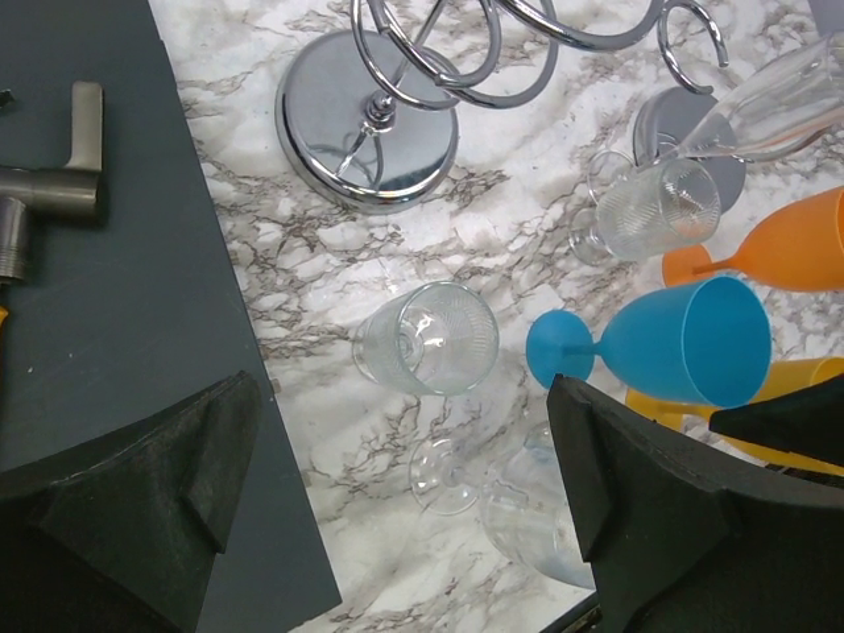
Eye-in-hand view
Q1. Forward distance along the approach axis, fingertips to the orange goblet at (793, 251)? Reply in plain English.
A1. Something like 225 mm.

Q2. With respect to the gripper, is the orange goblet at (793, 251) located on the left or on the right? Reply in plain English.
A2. Easy: right.

